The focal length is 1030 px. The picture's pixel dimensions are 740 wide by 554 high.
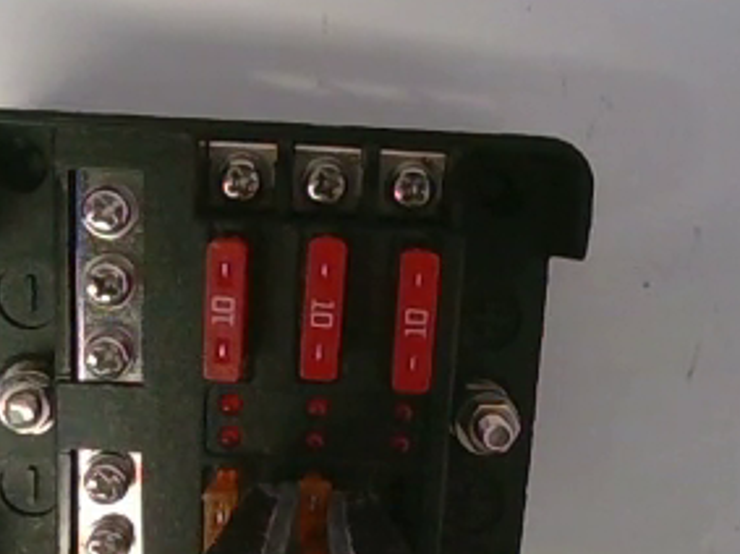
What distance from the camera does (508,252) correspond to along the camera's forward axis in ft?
0.47

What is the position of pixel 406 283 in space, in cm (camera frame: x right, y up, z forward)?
(0.5, -0.1, 13.6)

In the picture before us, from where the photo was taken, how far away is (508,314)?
14.3 cm

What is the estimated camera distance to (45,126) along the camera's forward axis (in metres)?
0.13

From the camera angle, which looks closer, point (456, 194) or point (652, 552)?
point (456, 194)

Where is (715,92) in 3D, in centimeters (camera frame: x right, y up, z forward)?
(5.4, 2.8, 16.6)

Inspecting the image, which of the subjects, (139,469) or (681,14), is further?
(681,14)

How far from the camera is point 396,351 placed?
0.451 feet

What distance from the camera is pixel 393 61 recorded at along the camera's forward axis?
0.16 meters

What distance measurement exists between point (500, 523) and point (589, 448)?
35 millimetres

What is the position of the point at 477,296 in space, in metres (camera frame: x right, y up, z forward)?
(0.015, -0.003, 0.143)

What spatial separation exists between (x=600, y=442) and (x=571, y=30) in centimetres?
6.7

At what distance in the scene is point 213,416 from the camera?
0.14m

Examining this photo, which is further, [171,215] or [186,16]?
[186,16]

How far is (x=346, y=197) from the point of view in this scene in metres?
0.14

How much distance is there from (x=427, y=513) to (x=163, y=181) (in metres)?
0.06

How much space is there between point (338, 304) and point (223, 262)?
1.6 cm

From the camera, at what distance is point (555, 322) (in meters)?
0.17

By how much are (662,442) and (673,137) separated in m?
0.05

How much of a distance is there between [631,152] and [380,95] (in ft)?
0.13

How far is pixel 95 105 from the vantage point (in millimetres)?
159
